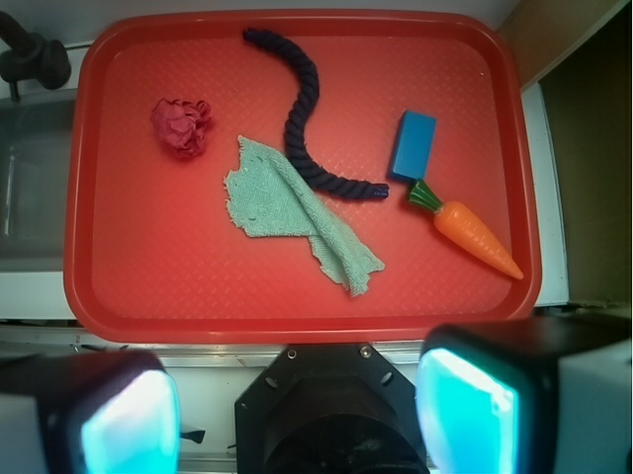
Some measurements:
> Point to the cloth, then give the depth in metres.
291,207, 0.287 m
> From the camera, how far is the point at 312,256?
0.288 m
